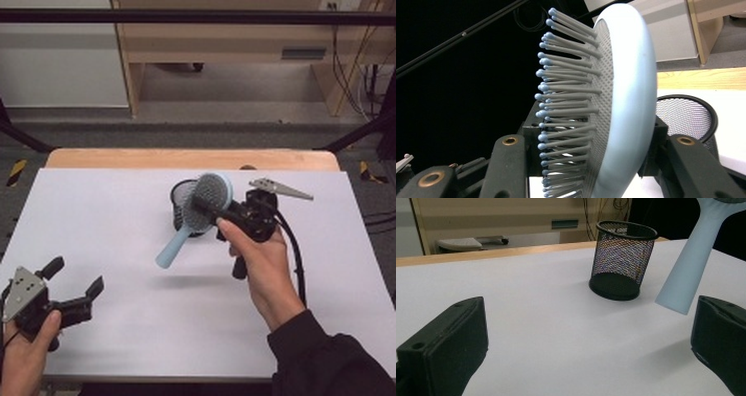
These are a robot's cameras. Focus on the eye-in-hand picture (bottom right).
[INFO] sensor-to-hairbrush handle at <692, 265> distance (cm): 20.4
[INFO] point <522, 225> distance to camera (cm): 149.2
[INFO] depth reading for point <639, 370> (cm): 23.3
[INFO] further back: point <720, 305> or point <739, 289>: point <739, 289>
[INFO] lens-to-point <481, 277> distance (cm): 36.5
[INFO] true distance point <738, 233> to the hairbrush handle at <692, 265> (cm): 100.2
